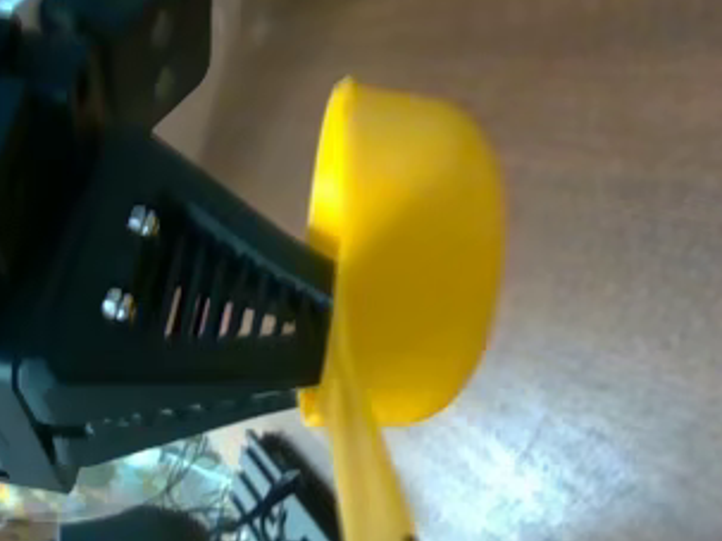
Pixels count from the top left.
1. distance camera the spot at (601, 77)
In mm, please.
350
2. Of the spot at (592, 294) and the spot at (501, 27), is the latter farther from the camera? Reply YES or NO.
YES.
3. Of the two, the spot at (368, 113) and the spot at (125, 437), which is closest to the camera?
spot at (368, 113)
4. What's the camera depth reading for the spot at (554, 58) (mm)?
379
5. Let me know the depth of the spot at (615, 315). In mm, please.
315
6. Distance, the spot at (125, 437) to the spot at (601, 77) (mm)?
271
